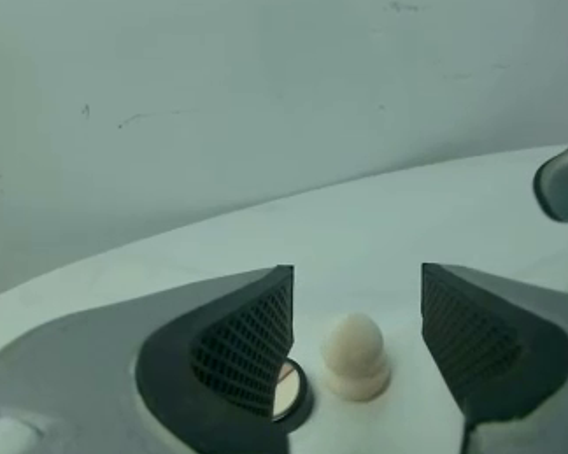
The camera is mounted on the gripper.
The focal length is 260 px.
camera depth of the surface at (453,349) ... 81 mm.
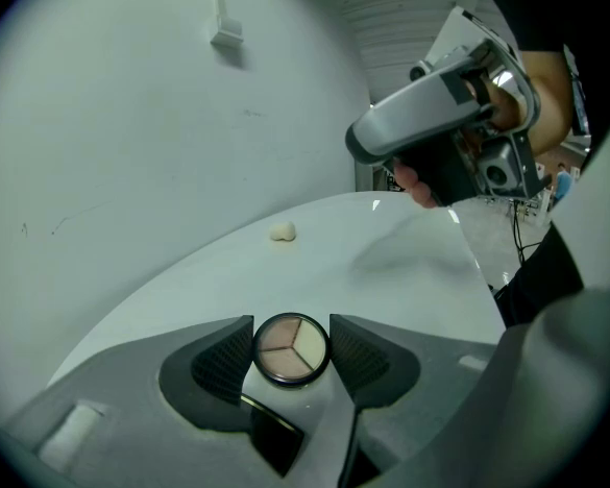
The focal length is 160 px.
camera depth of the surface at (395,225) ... 327 mm.
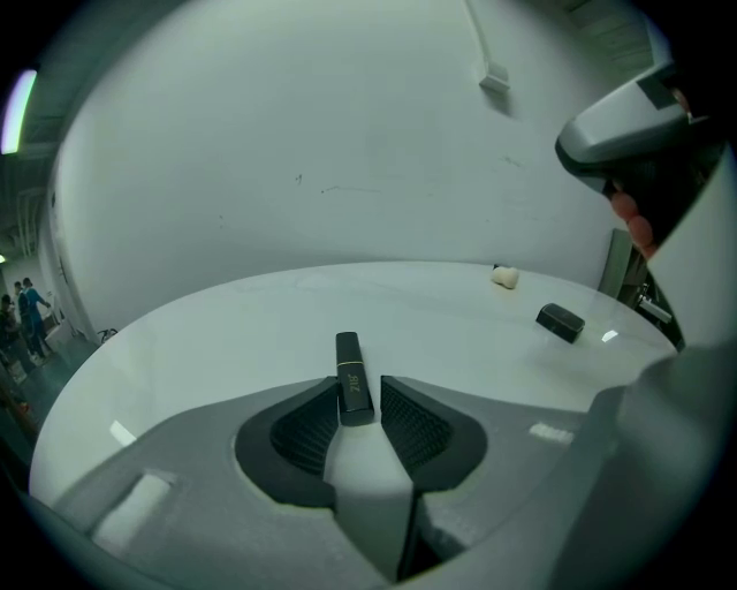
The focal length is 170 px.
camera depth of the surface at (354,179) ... 367 mm.
